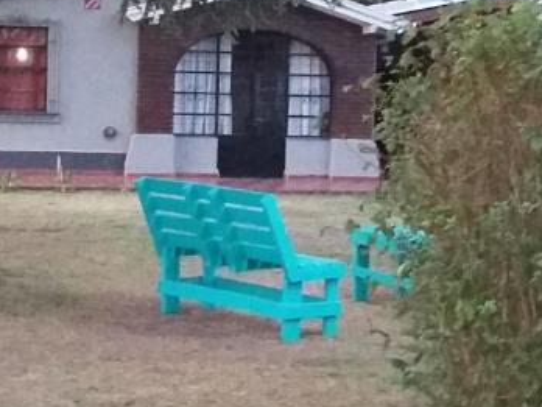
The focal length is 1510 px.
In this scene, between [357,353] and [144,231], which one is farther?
[144,231]

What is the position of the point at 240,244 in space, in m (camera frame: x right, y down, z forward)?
(-0.21, 0.27, 10.23)

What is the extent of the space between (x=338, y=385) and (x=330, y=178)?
16.4 meters

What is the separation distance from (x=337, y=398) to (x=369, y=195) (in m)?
2.35

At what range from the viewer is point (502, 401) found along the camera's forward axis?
558 centimetres

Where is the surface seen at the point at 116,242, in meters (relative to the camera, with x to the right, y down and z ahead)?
(-1.54, 0.39, 15.03)

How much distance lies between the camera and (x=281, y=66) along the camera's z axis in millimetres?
24725

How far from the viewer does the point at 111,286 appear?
12.1 metres

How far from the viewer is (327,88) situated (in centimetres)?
2507

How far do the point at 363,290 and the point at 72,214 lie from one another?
6.24 meters

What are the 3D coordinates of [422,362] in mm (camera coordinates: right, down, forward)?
(573, 606, 5918)

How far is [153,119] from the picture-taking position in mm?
23864

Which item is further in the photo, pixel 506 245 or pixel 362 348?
pixel 362 348

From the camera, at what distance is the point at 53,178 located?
72.3ft

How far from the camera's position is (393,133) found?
5.97 m

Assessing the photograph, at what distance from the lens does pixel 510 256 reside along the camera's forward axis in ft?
17.9

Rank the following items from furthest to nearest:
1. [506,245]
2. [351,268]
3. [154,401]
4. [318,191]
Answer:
[318,191] > [351,268] > [154,401] > [506,245]

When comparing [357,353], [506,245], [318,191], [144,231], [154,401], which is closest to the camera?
[506,245]

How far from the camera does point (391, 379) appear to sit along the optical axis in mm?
8105

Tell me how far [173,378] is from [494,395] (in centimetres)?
332

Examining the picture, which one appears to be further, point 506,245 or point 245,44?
point 245,44

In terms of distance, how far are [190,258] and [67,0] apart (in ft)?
30.7

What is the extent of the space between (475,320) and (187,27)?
32.9ft
